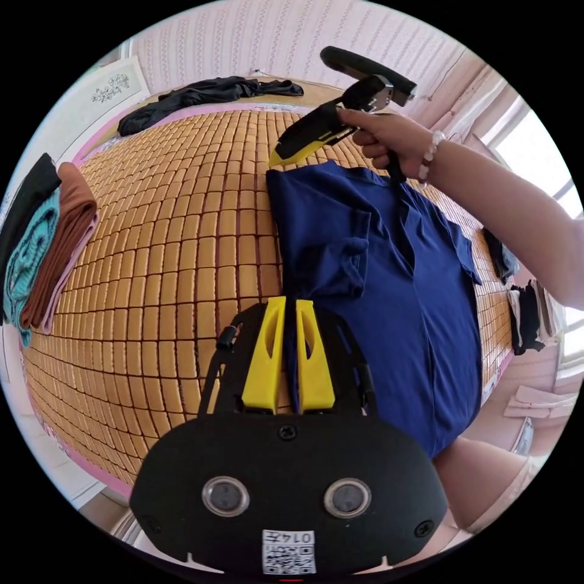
Operator: What depth would a depth sensor at the camera report for point <205, 342>?
A: 27.6cm B: 19.0cm C: 40.1cm D: 13.0cm
Robot: B
Operator: What's the z-distance of point <407, 422> from the camera?
A: 41.6cm B: 29.3cm C: 14.5cm D: 20.6cm
Robot: D
Operator: Guess how far point <157, 385> is from the lens.
A: 16.1cm B: 30.7cm
Robot: A
Operator: Say which is more distant from the camera: point <420, 192> or point <257, 238>.
A: point <257, 238> B: point <420, 192>
Robot: B
Operator: How far is point <257, 238> located from point <157, 385>?
A: 49.7cm B: 24.7cm
Robot: B
Operator: I'd like the distance from the camera to point <325, 190>.
A: 28.4cm B: 51.7cm
Robot: A
Operator: distance from camera to point <160, 175>?
A: 12.7cm B: 23.5cm C: 80.6cm D: 43.6cm
Robot: B
